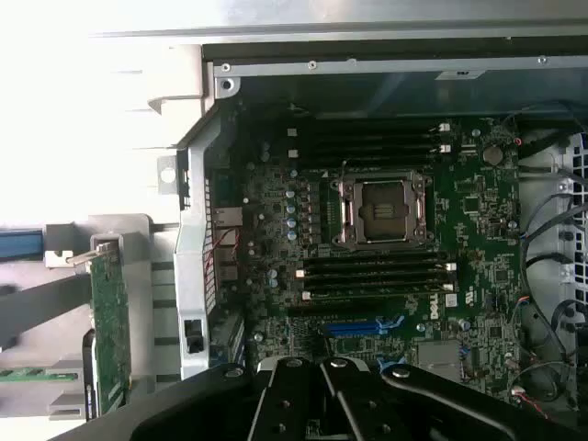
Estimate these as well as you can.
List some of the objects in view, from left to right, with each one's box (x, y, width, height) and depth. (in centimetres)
1. green RAM module: [0, 368, 78, 14], 34.9 cm
2. green computer motherboard: [209, 119, 311, 281], 36.0 cm
3. blue plastic part: [325, 315, 79, 22], 35.9 cm
4. black cable: [518, 128, 63, 32], 37.6 cm
5. black cable: [518, 164, 34, 10], 37.8 cm
6. black cable: [526, 253, 47, 16], 38.0 cm
7. black cable: [526, 366, 44, 36], 35.7 cm
8. black cable: [550, 300, 38, 31], 35.3 cm

